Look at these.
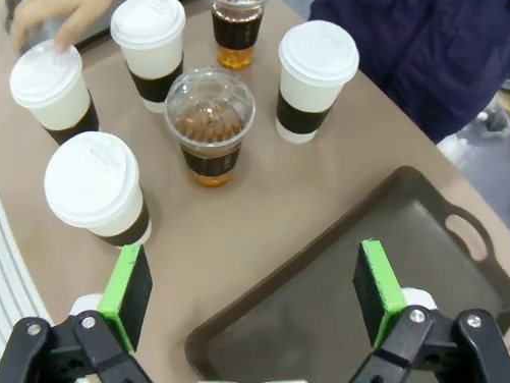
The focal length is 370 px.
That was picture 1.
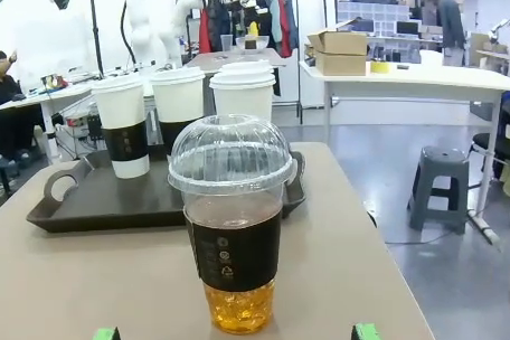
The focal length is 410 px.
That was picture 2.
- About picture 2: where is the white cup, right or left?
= left
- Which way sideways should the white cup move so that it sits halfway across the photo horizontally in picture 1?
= right
